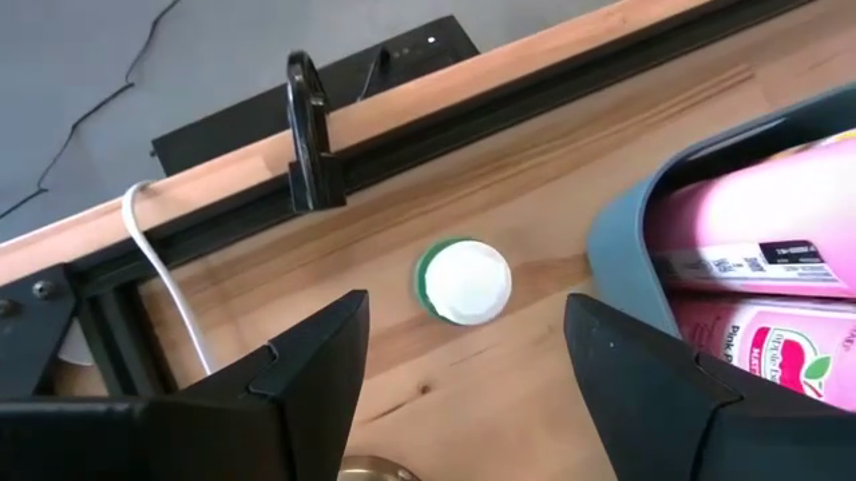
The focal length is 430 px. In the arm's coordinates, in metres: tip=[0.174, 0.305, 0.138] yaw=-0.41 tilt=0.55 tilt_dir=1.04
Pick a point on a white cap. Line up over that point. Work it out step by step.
White cap: pixel (463, 279)
Going straight down, the gripper lands at: (457, 321)
Offset right in the picture ≈ 0.002 m
Offset up in the picture ≈ 0.013 m
Picture right, in the arm's axes = (cos(yaw), sin(yaw)) = (cos(-0.41), sin(-0.41)) = (0.917, -0.399)
Picture up, in the arm's axes = (-sin(yaw), cos(yaw)) = (0.399, 0.917)
Move = offset right * picture right + offset up * picture up = 0.002 * (0.917, -0.399) + 0.013 * (0.399, 0.917) = (0.007, 0.011) m
New position = tip + move = (0.174, 0.305) + (0.007, 0.011) = (0.181, 0.316) m
Distance to move = sqrt(0.007^2 + 0.011^2) = 0.013 m
Lined up before the move (within 0.02 m)? 0.013 < 0.02, so yes
